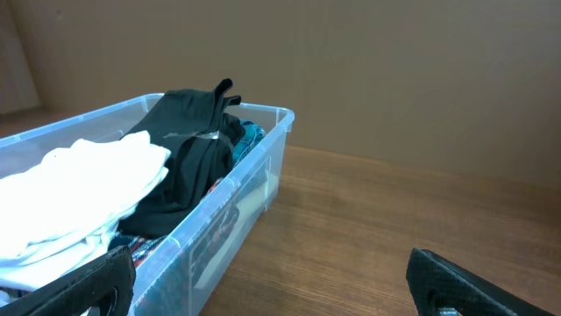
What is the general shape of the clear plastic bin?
The bin is rectangular with rounded corners.

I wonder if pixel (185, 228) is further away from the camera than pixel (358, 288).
No.

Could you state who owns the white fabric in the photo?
The owner of the white fabric cannot be determined from the photo.

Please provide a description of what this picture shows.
A clear plastic bin holding white, black and other folded or bunched fabrics stands on a brown wooden surface before a plain brown wall, with dark gripper fingers visible at the lower edges.

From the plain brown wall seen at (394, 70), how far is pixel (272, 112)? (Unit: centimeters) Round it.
26 centimeters.

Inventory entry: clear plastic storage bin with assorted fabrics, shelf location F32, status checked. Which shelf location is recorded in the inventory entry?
Shelf location F32.

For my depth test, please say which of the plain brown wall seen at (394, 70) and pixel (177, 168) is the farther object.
The plain brown wall seen at (394, 70).

